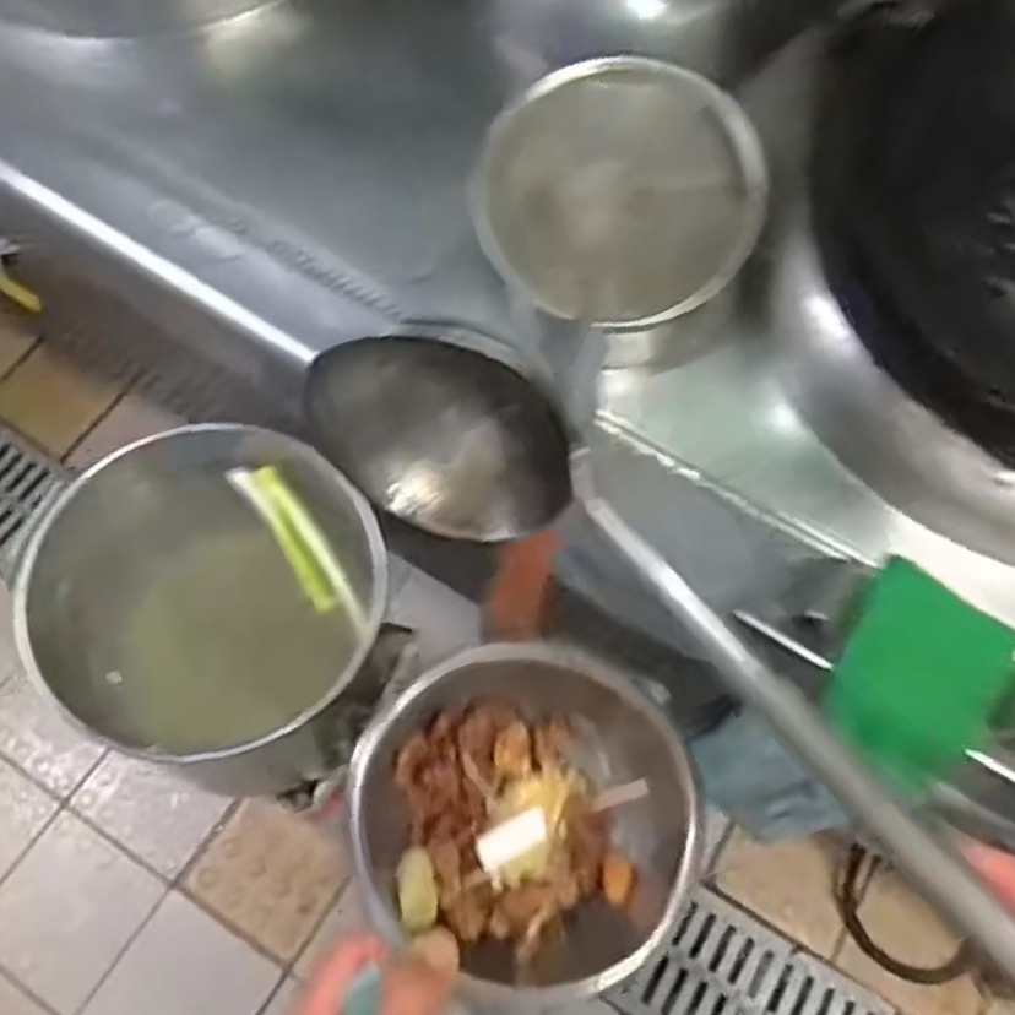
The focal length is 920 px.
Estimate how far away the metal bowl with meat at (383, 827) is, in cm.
46.3
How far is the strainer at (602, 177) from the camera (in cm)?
78.3
